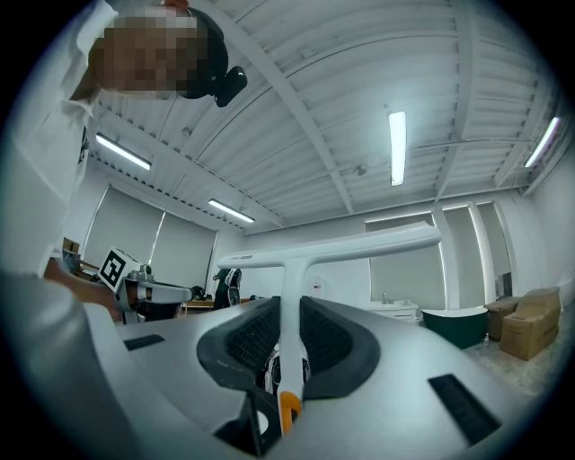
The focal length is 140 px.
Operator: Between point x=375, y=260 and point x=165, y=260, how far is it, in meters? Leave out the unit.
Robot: 5.27
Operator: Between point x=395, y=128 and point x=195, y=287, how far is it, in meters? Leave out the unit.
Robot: 5.09
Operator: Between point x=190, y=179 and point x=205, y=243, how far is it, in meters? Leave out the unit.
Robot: 2.25
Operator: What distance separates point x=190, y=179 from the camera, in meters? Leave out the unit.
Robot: 2.35
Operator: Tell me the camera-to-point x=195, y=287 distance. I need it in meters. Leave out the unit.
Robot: 3.23
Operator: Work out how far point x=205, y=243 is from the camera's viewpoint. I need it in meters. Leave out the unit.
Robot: 3.92
